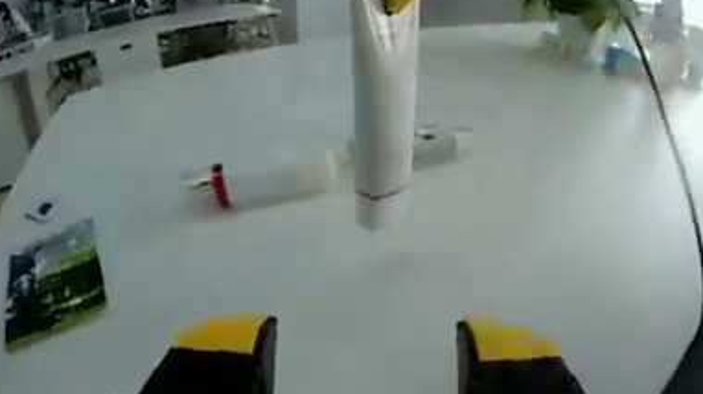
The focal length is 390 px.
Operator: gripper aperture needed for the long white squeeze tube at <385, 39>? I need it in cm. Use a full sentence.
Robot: The long white squeeze tube at <385, 39> has a width of 4.1 centimetres.
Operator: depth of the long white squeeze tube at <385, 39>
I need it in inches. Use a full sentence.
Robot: From where the picture was taken, the long white squeeze tube at <385, 39> is about 9.1 inches away.
